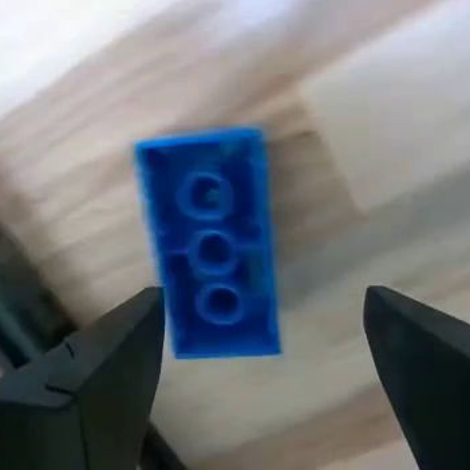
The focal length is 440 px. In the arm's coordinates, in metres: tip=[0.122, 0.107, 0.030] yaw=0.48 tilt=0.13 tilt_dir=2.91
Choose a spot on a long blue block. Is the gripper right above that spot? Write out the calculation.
Long blue block: pixel (209, 240)
Where the gripper would land: (264, 282)
Offset right in the picture ≈ -0.016 m
Offset up in the picture ≈ 0.012 m
Picture right, in the arm's axes = (cos(yaw), sin(yaw)) = (cos(0.48), sin(0.48)) = (0.887, 0.462)
Picture up, in the arm's axes = (-sin(yaw), cos(yaw)) = (-0.462, 0.887)
Move = offset right · picture right + offset up · picture up = -0.016 · (0.887, 0.462) + 0.012 · (-0.462, 0.887) = (-0.020, 0.003) m
Goal = tip + move = (0.122, 0.107) + (-0.020, 0.003) = (0.102, 0.110) m
Distance to move = √((-0.020)² + 0.003²) = 0.02022 m
Lined up (within 0.02 m)? 0.02022 ≥ 0.02, so no
